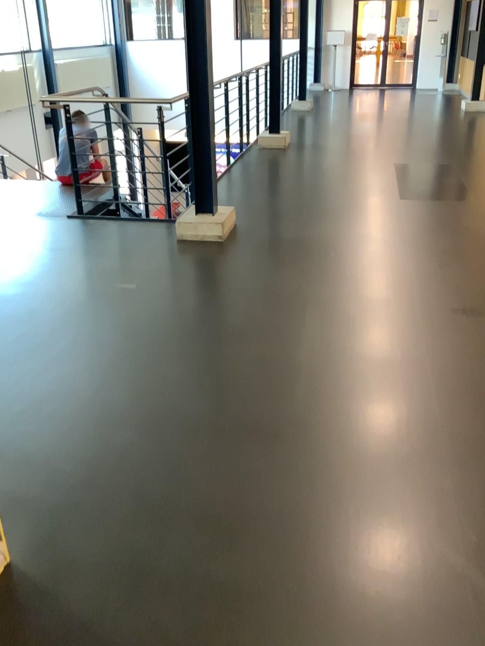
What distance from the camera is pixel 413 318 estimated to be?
3.42 m

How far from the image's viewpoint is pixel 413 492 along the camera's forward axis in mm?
2164

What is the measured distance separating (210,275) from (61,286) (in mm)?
955

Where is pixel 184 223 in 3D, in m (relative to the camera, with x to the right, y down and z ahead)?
(-0.46, -0.78, 4.81)

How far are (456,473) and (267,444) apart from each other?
2.35ft

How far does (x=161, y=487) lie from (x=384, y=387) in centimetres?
114

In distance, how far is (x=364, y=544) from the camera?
1960 mm

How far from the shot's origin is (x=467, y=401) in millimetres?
2667

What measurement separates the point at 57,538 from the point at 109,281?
2.22m

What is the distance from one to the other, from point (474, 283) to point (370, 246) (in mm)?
867

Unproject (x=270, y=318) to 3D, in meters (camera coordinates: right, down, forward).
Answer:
(0.16, -0.03, 3.45)

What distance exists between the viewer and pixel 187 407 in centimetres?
267

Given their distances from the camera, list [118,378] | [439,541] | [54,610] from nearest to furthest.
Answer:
[54,610]
[439,541]
[118,378]

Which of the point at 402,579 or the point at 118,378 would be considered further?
the point at 118,378

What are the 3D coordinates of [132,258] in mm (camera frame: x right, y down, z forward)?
(-785, -465, 4367)

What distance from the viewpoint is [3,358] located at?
10.1 ft

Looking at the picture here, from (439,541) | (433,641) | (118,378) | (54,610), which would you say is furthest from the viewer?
(118,378)

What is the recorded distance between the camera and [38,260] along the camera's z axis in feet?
14.3

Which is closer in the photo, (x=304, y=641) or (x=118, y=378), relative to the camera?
(x=304, y=641)

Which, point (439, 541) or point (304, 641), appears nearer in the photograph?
point (304, 641)

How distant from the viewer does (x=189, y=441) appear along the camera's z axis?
246 cm

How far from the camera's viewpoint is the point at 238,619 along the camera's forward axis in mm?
1724

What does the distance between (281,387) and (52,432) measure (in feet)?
3.30
